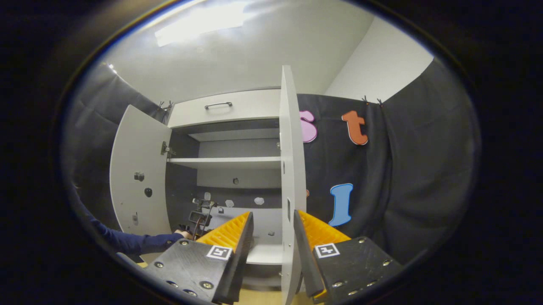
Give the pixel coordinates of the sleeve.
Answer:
[132, 242]

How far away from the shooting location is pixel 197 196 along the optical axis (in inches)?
25.92

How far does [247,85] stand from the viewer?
1.662 meters

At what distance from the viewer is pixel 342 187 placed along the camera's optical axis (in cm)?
66.1

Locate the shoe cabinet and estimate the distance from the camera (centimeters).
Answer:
[229,160], 44.2 centimeters

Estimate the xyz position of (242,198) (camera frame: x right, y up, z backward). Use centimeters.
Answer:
(-15.3, -25.1, -65.2)

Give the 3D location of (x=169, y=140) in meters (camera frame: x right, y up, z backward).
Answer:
(-0.443, 0.077, -0.458)

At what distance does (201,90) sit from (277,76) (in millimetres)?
1123

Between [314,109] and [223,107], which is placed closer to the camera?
[223,107]

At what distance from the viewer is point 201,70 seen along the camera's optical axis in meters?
1.187

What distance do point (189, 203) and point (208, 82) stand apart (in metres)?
1.732

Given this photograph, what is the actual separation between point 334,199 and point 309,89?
1849mm

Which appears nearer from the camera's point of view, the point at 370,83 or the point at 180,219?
the point at 180,219

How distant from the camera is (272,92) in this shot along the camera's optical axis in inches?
18.91

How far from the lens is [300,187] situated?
0.468ft

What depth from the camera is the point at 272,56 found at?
3.766ft

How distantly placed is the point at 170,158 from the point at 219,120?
0.959 feet

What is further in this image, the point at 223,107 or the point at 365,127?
the point at 365,127

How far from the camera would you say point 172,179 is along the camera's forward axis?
0.476 meters
